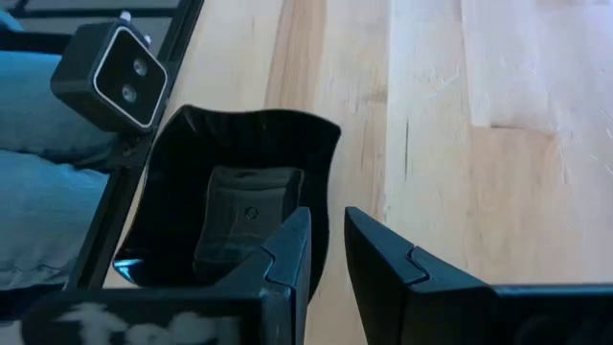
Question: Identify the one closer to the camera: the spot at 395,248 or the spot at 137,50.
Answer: Closer: the spot at 395,248

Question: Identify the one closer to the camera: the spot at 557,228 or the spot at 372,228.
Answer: Closer: the spot at 372,228

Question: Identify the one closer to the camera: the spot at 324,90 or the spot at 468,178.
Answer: Closer: the spot at 468,178

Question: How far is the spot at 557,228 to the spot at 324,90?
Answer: Estimated: 139 millimetres.

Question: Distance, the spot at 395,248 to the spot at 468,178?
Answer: It's about 106 millimetres.

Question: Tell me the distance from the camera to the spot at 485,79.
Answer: Estimated at 181 millimetres.

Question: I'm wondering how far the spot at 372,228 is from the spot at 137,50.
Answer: They're about 163 millimetres apart.

